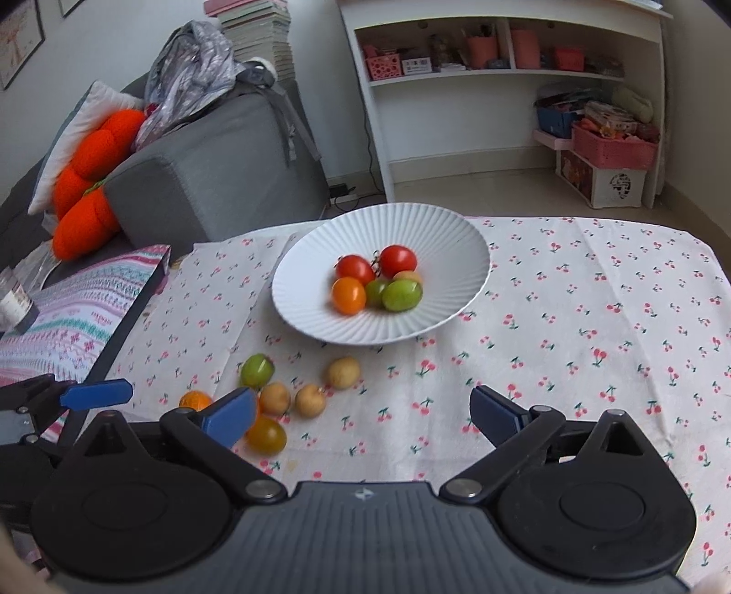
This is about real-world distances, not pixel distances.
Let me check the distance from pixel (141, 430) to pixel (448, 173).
~1.406 meters.
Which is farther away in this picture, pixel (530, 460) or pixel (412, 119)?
Pixel (412, 119).
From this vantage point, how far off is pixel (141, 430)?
~0.071 meters.
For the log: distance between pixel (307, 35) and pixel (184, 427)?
~1.284 meters.
